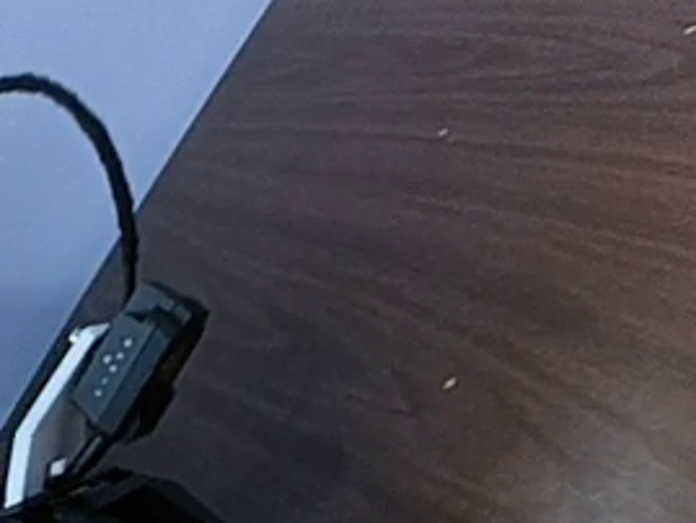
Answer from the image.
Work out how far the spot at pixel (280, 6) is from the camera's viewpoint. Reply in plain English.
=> About 68.9 centimetres.
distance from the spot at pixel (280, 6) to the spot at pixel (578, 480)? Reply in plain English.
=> roughly 49.2 centimetres
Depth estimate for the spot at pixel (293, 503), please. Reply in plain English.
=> Somewhere near 39.4 centimetres.
